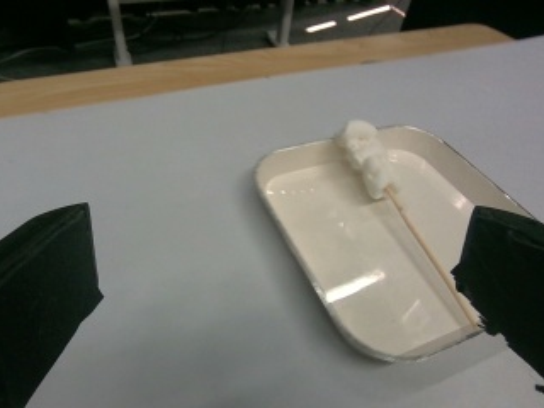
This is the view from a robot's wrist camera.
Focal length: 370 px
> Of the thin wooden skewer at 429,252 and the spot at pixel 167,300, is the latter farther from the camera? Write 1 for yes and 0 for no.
0
